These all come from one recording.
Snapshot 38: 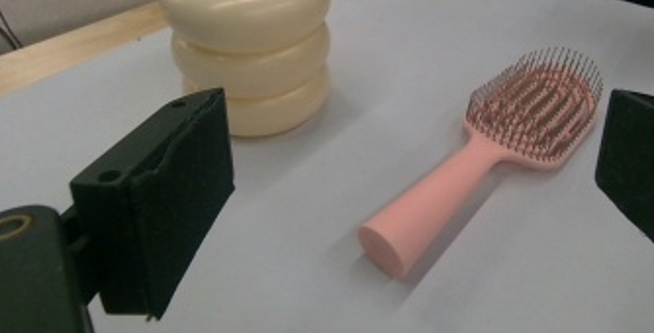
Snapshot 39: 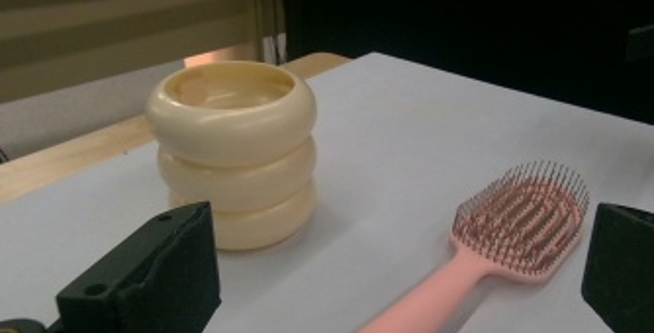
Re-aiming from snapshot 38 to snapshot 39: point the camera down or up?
up
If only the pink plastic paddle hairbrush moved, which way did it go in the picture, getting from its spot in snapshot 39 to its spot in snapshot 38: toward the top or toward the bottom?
toward the top
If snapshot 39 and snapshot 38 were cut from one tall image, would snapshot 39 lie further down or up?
up
